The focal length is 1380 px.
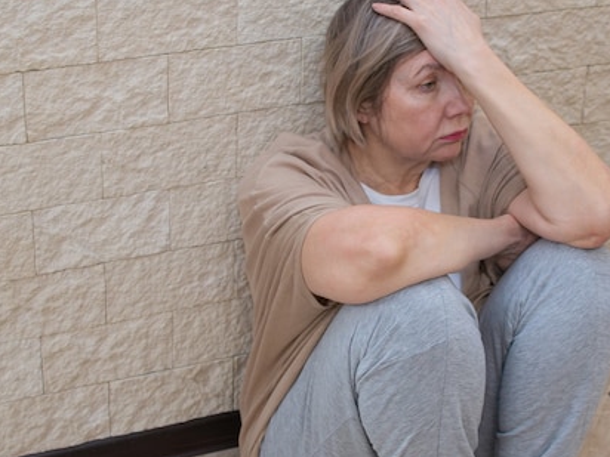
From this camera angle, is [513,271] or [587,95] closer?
[513,271]

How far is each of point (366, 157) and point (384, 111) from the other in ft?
0.36

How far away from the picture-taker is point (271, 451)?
1911mm

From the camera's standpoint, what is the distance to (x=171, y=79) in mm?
1887

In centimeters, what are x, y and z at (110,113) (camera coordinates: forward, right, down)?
(187, -26, -15)

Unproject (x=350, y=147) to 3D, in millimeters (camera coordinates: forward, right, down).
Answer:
(1937, 63, -114)

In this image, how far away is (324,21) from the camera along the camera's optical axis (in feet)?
6.43

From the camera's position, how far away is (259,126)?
78.1 inches

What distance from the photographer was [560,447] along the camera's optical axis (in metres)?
1.79

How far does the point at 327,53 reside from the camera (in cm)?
190

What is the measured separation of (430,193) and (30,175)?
56 centimetres

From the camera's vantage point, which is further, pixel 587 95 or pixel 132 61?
pixel 587 95

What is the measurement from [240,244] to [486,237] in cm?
41

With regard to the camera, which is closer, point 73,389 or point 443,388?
point 443,388

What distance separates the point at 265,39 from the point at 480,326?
497 mm

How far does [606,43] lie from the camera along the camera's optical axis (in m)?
2.20

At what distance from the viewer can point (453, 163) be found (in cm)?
198

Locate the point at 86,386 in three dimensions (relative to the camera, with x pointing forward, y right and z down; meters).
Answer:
(2.02, -0.32, 0.23)

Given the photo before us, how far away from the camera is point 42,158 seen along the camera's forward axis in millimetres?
1846

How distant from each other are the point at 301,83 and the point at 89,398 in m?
0.55

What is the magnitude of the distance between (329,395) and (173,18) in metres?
0.54
